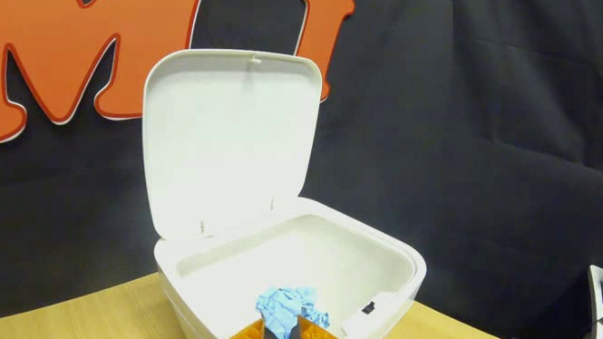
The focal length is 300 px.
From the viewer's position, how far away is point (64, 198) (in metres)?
0.292

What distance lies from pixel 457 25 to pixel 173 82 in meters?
0.781

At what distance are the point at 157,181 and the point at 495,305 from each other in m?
1.026

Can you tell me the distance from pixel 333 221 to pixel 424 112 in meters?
0.538

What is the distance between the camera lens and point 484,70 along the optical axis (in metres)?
0.608

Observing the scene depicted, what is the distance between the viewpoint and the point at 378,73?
2.439 ft

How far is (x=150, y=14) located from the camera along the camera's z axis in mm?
290

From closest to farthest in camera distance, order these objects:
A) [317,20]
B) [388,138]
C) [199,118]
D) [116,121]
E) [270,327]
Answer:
[270,327] < [199,118] < [116,121] < [317,20] < [388,138]

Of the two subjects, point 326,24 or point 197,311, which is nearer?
point 197,311

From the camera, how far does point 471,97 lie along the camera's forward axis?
63.9 centimetres

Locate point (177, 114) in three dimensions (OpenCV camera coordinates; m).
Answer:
(-0.103, -0.054, 0.224)

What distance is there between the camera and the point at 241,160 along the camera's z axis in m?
0.295

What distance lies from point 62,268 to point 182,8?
460mm

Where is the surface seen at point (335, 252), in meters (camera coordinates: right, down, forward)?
(0.040, 0.109, 0.325)

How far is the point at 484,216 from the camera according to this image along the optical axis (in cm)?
59.1

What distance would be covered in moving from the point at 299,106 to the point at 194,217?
0.585ft

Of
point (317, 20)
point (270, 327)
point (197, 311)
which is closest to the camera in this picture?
point (270, 327)

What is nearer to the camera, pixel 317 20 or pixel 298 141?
pixel 298 141

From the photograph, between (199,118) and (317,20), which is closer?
(199,118)

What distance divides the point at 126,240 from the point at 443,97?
0.791m

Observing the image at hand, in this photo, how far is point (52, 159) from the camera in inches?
10.47

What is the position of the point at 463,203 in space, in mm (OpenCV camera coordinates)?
(406, 86, 639)

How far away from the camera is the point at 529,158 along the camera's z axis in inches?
21.13
